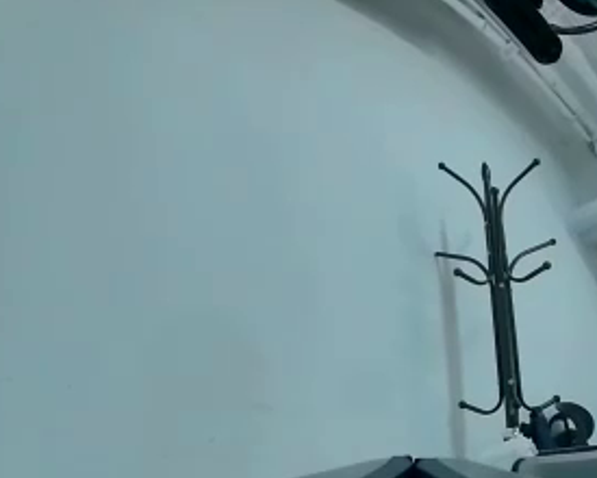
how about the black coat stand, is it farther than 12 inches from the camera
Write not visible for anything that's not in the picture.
yes
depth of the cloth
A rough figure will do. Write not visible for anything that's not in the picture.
not visible
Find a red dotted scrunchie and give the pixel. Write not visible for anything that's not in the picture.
not visible
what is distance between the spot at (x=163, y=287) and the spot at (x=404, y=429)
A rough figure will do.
About 24 inches, straight-line.
